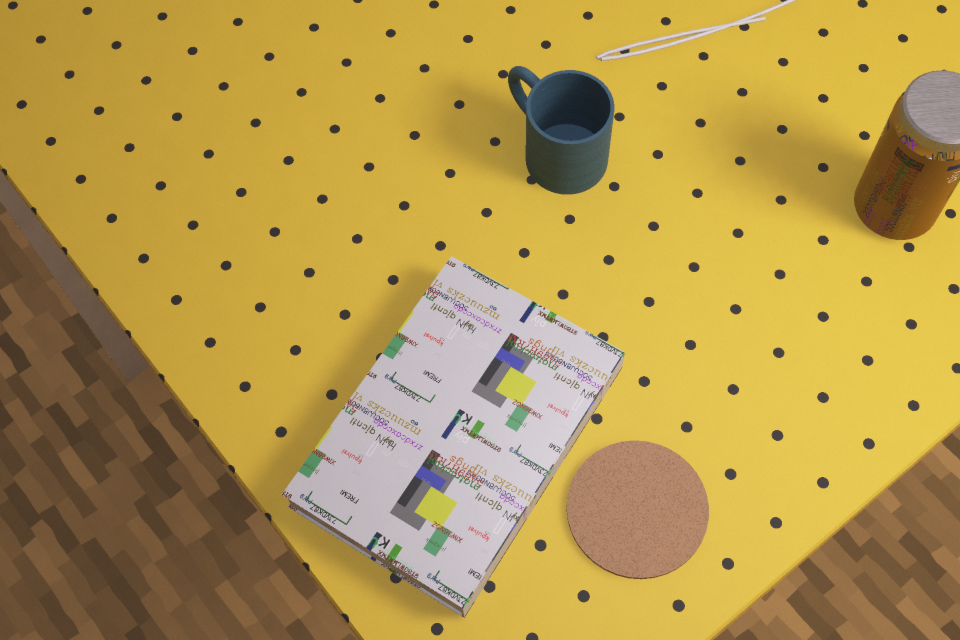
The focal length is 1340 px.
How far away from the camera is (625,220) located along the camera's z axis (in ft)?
3.484

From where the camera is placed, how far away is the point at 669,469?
971mm

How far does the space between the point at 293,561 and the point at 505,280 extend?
85.6 cm

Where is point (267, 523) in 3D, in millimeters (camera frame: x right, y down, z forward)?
(-286, 274, 1798)

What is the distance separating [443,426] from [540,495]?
0.086m

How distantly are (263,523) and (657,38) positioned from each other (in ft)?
3.119

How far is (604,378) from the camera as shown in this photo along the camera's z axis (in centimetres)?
97.3

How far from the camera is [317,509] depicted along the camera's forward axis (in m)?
0.938

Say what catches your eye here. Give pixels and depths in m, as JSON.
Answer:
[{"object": "mug", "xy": [566, 118], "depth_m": 1.088}, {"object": "coaster", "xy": [637, 509], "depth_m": 0.960}]

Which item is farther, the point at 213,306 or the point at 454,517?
the point at 213,306

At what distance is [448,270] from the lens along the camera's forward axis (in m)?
1.013

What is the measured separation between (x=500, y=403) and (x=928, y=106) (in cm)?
36.5

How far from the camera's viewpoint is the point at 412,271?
1047mm

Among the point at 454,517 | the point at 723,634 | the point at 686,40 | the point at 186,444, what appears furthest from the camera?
the point at 186,444

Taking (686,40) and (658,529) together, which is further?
(686,40)

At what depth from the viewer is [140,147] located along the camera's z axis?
1.101 metres

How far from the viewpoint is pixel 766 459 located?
97.7cm

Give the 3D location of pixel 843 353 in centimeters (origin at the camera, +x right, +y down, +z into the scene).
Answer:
(27.5, 2.5, 101.0)
